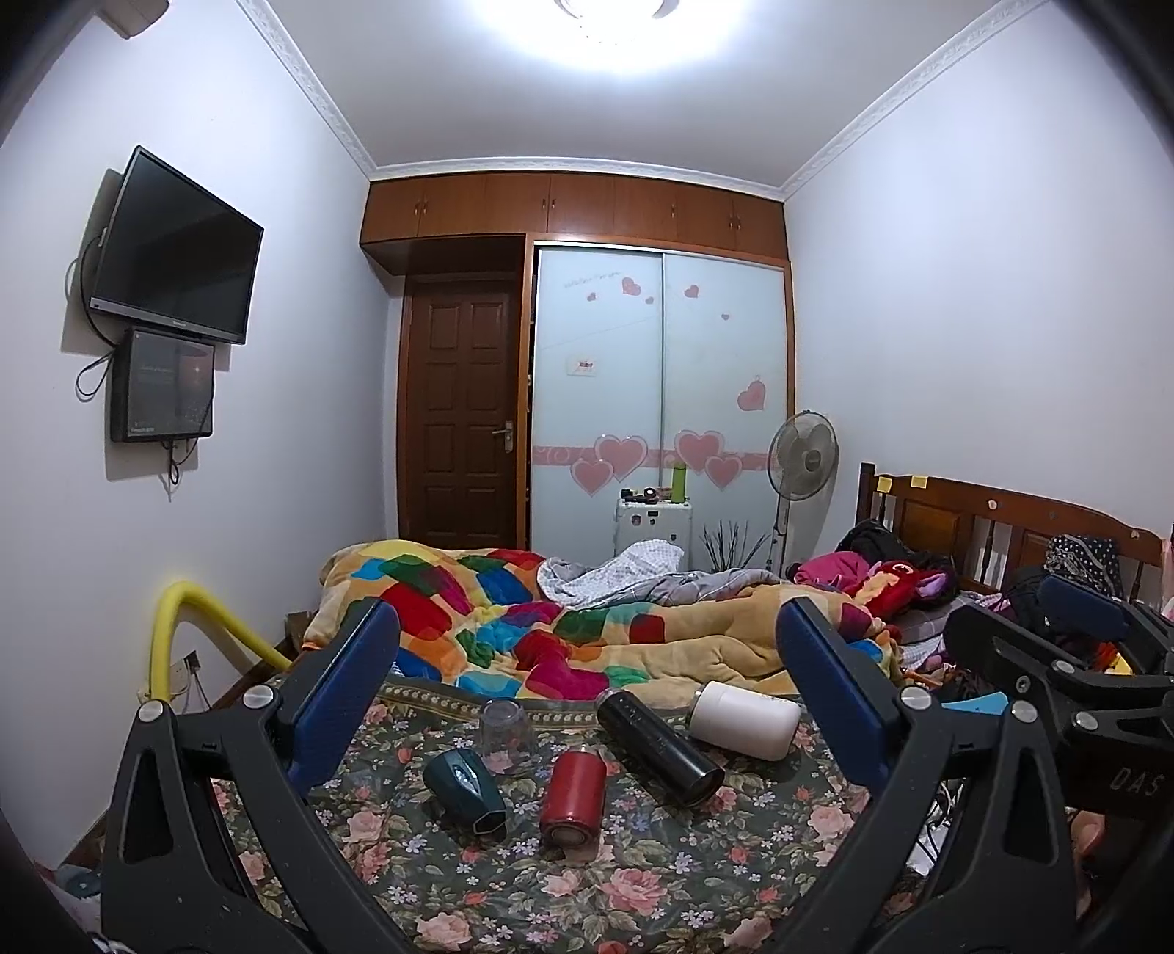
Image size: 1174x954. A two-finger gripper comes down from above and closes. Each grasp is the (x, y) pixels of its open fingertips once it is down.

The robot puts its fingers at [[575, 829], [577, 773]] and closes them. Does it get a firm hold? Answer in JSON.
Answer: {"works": false, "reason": "too_narrow"}

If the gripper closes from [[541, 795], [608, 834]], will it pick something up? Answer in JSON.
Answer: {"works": true}

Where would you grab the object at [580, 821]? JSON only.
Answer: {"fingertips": [[539, 798], [613, 806]]}

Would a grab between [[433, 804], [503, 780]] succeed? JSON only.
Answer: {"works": true}

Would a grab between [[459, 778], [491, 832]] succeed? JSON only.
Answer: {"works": false, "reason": "finger_hits_object"}

